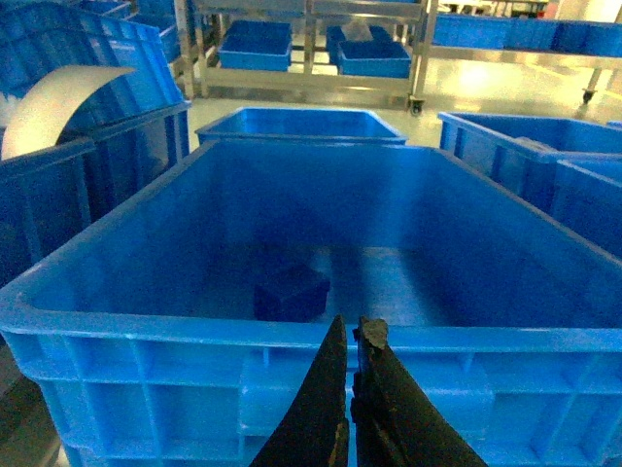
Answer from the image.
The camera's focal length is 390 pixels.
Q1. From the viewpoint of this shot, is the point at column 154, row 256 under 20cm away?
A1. no

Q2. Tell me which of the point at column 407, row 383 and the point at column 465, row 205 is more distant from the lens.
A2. point at column 465, row 205

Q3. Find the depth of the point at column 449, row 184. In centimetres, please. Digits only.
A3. 47.2

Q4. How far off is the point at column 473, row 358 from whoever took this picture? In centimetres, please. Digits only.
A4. 16.6

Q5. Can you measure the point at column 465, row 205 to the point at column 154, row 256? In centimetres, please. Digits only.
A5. 31.6

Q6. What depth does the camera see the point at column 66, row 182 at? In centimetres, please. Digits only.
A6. 46.1

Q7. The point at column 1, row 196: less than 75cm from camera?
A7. yes

